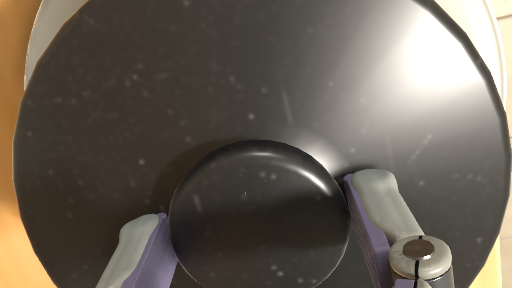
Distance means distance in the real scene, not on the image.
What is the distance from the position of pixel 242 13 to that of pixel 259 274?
0.070 m

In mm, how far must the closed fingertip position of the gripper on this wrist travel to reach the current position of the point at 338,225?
22

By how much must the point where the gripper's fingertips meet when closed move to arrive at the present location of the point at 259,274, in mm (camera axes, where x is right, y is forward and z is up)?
(0, 6, -10)

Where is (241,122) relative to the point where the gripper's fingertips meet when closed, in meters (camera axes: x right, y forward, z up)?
(-0.004, 0.002, 0.032)

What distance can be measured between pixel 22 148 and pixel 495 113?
13.1cm

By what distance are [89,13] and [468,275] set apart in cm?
13.4

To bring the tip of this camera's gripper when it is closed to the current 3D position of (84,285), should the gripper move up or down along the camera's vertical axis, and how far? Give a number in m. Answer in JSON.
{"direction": "down", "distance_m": 0.019}

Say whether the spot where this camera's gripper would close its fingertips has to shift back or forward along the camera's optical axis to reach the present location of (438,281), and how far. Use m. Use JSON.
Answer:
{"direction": "back", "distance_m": 0.035}

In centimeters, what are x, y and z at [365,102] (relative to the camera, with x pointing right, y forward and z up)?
(2.9, 12.7, 1.1)

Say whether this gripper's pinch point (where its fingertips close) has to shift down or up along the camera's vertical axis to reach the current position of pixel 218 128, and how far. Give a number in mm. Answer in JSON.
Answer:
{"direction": "up", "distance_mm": 30}

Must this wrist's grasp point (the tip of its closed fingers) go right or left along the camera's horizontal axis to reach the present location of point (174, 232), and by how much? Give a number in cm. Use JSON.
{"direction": "left", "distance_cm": 2.3}

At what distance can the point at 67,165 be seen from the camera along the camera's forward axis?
13.7cm

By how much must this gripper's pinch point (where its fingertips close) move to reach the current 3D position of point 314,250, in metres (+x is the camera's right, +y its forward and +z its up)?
(0.015, 0.003, -0.003)

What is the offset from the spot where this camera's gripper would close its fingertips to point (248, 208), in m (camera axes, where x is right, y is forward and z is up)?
(-0.003, -0.002, 0.009)

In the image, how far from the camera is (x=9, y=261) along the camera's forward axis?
25.6 centimetres

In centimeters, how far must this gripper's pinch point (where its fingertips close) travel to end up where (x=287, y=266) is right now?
1.2

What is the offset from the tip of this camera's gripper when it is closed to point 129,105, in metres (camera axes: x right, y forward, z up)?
(-0.035, 0.002, 0.036)

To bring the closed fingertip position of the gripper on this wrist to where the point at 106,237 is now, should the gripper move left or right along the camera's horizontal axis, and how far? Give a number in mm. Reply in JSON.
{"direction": "left", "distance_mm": 46}

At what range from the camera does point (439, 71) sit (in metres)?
0.124

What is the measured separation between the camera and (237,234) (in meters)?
0.128
